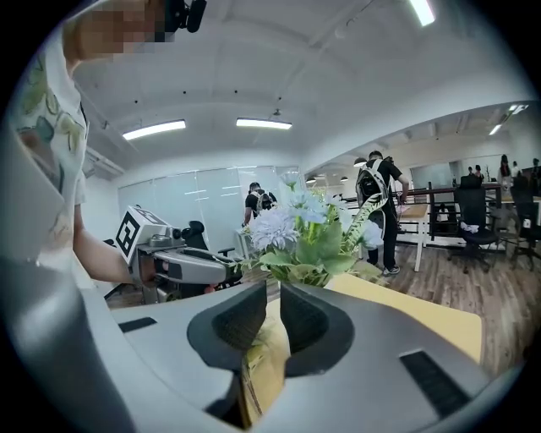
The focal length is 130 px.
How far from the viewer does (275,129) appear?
3.77 metres

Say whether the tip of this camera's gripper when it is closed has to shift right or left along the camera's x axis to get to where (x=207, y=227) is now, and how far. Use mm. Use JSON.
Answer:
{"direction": "left", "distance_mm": 1758}

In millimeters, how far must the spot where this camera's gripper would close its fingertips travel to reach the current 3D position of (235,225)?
3563

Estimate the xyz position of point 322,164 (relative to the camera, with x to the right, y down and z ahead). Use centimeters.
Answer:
(154.8, -170.4, 373.7)

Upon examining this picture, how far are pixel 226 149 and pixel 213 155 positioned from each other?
0.44 metres

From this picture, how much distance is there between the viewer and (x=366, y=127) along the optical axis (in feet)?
7.25

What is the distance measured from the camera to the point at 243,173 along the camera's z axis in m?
3.60

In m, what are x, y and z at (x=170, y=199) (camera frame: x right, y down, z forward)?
(-2.693, -0.502, 2.805)

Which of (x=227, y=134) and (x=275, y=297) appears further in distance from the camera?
(x=227, y=134)

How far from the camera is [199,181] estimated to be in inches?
122.89

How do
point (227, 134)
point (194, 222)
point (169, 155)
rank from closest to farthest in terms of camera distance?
point (194, 222), point (169, 155), point (227, 134)

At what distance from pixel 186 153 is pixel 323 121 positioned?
159.88 inches

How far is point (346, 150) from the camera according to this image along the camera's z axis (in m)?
2.87

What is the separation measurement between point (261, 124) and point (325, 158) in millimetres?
2152

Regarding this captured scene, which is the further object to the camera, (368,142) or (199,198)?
(199,198)

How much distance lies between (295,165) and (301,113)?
1710mm

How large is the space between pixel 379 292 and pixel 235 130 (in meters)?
4.48

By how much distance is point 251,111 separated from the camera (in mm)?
2809

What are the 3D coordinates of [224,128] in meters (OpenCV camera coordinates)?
(-1.416, -2.608, 3.126)

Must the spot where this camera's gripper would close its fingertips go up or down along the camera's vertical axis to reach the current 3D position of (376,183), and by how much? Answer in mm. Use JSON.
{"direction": "up", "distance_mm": 439}

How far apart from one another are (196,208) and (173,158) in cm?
156.1

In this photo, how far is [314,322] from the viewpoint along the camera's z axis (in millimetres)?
69

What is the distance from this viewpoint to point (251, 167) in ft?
12.11

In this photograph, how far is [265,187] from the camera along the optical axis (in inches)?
152.49

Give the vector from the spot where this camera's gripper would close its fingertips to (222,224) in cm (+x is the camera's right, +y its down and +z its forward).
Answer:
(-138.1, 11.6, 326.5)

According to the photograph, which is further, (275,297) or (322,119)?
(322,119)

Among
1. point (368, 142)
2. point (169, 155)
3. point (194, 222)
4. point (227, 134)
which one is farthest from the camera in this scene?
point (227, 134)
